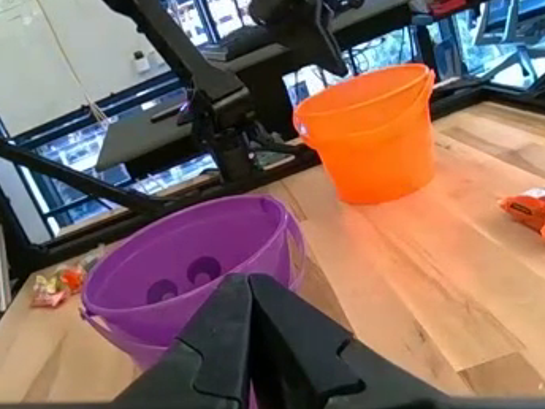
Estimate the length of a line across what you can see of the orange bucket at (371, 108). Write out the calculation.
True span ≈ 13.7 cm
Edges: (296, 126), (426, 82)
Span in the image = √((426 − 296)² + (126 − 82)²) = 137 px
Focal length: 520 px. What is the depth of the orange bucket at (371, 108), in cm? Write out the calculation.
Distance from the camera = focal length × true span / span in the image = 520 × 13.7 / 137 = 52.0 cm
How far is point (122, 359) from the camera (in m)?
0.469
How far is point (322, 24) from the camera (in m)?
0.519
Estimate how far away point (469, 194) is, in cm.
50.2
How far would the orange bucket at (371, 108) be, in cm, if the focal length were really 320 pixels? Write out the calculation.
Distance from the camera = focal length × true span / span in the image = 320 × 13.7 / 137 = 32.0 cm
